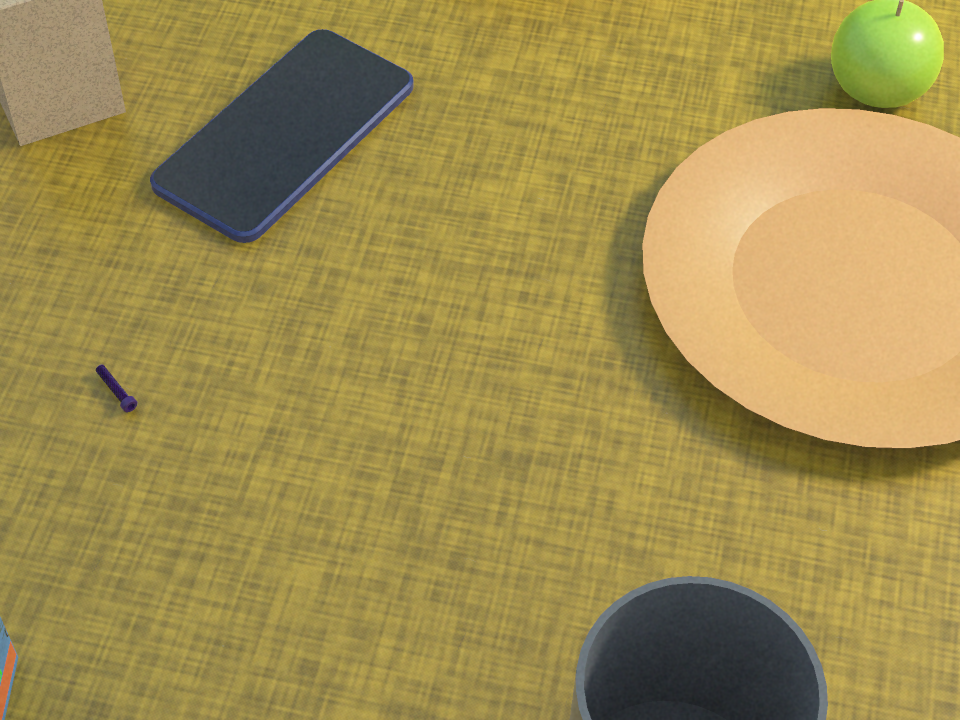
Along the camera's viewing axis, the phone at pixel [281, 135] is 0.914 m out.
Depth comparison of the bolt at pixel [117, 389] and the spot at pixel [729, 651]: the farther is the bolt at pixel [117, 389].
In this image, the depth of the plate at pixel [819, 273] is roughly 0.868 m.
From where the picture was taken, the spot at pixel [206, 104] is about 0.938 m away.
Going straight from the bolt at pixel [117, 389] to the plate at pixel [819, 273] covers 0.355 m.
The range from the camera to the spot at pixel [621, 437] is 0.811 m.
